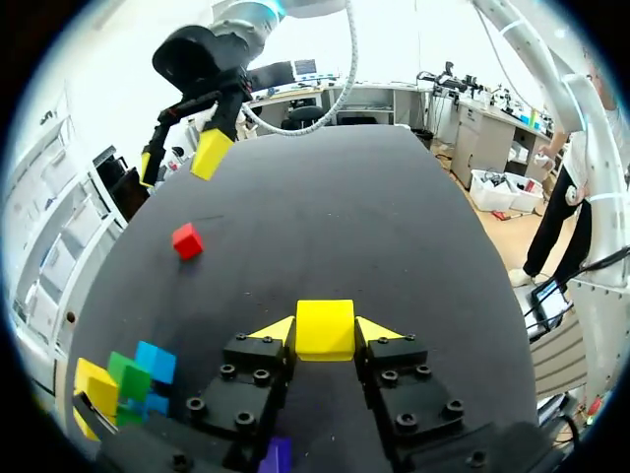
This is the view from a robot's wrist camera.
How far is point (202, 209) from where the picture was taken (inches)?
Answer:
12.0 inches
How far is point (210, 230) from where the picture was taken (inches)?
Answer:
10.3 inches
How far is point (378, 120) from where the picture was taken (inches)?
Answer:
91.1 inches
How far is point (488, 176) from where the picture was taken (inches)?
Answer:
50.2 inches
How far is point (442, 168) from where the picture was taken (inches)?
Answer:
12.3 inches
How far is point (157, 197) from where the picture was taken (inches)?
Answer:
15.2 inches
